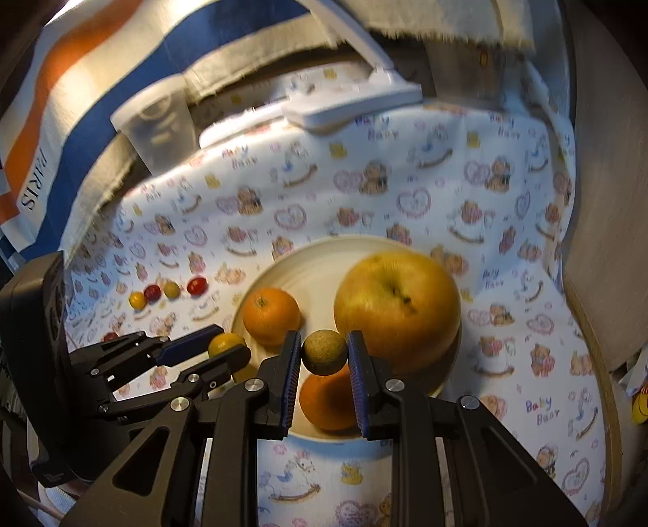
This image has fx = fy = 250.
What's the distance to pixel 194,129 from the camera position? Give it in millimeters.
Answer: 238 mm
Quick one: depth of pixel 192,250? Give it in millimeters.
Answer: 305 mm
I'd like the distance from the camera to pixel 132,208. Give it in millimeters.
Answer: 251 mm
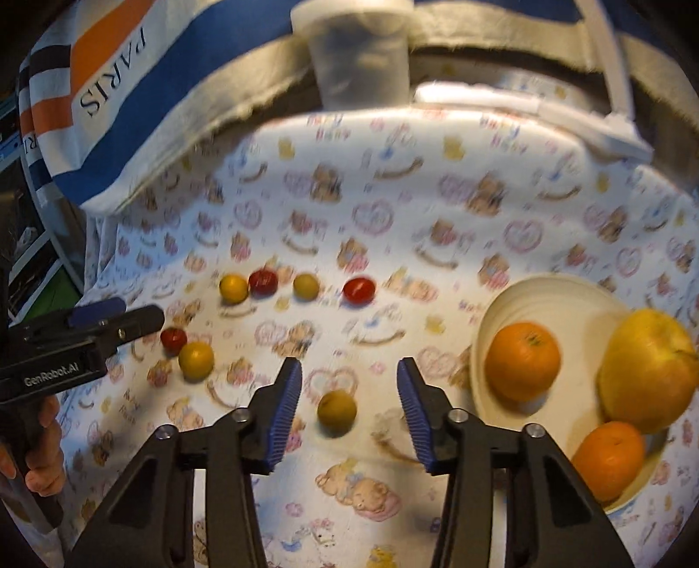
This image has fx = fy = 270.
What's the distance to pixel 524,215 from the camera position? Give it in millimeters.
Answer: 176 mm
Quick one: depth of pixel 334,337? Give it in millimeters.
Answer: 203 mm
I'd like the distance from the camera to pixel 563,320. Give it in millimeters.
Answer: 173 mm
